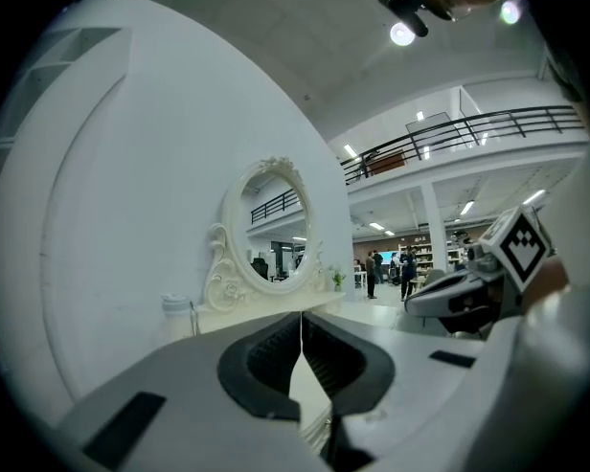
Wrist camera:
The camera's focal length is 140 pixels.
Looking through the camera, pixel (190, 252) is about 452 millimetres away.
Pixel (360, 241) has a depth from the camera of 5645 millimetres.
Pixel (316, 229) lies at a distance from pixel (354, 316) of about 534 millimetres.
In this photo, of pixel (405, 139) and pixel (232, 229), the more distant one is pixel (405, 139).
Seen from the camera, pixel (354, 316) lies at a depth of 637 millimetres.
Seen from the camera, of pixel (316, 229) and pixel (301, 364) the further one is pixel (316, 229).
